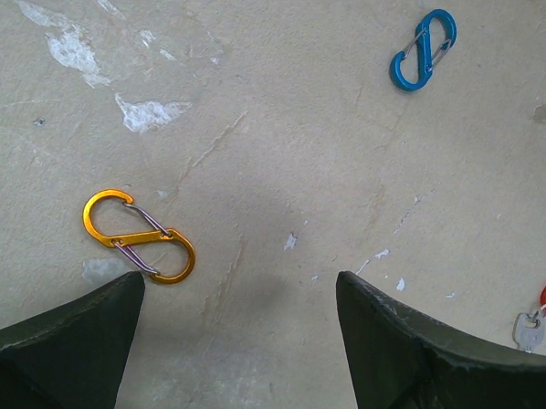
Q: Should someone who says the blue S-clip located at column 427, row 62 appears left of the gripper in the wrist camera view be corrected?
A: yes
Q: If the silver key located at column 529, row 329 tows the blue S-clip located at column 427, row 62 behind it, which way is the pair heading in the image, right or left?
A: right
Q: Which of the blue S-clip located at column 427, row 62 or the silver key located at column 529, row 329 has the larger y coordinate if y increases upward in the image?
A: the blue S-clip
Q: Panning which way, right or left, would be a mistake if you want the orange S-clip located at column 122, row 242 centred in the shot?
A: right
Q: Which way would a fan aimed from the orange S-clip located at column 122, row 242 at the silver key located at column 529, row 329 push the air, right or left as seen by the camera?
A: right
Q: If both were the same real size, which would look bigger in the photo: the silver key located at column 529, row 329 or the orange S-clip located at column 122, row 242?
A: the orange S-clip
